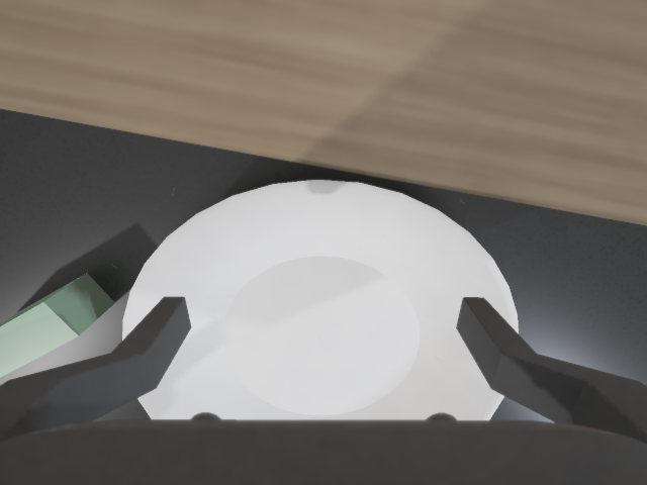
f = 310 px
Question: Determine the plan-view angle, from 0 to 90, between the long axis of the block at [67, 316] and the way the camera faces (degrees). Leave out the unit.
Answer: 62

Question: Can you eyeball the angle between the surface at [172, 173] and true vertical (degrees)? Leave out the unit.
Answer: 90

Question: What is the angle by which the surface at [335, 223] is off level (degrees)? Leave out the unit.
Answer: 31

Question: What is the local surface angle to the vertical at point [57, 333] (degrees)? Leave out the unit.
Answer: 90

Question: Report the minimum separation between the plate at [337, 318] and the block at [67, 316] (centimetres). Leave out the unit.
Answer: 1.8

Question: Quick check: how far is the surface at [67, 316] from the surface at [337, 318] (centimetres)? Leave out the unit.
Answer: 12.7

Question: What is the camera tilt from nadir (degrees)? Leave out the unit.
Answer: 22

